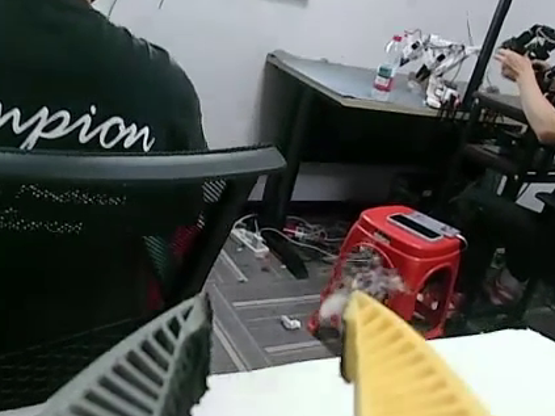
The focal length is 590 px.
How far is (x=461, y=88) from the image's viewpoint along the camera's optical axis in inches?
84.89

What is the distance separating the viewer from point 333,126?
2.30m

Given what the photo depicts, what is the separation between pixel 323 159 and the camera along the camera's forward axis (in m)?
2.35

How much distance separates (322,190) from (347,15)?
2.340 feet

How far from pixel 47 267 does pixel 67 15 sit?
0.840 ft

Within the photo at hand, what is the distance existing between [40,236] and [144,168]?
14.0cm

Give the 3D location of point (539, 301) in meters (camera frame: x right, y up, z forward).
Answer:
(0.959, -0.339, 2.219)

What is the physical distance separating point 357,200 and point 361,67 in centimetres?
57.8

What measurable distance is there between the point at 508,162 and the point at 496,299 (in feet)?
1.83

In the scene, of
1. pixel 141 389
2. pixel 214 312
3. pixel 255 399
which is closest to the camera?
pixel 141 389

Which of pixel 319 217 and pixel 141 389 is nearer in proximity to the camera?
pixel 141 389

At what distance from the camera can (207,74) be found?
210.3 cm

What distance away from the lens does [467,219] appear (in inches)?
73.38

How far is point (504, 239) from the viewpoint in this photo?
1.83 m

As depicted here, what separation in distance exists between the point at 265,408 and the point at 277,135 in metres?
1.88

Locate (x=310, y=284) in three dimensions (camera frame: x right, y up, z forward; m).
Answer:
(0.114, -0.266, 2.082)

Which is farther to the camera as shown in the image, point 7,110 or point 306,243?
point 306,243

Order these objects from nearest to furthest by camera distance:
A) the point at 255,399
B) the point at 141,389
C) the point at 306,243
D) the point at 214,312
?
the point at 141,389 < the point at 255,399 < the point at 214,312 < the point at 306,243

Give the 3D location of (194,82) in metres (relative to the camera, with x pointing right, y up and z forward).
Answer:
(-0.296, 0.451, 2.090)

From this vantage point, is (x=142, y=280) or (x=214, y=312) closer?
(x=142, y=280)

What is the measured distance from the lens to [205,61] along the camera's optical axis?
2.08 metres

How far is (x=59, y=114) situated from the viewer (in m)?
0.56

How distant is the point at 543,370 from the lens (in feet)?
2.09
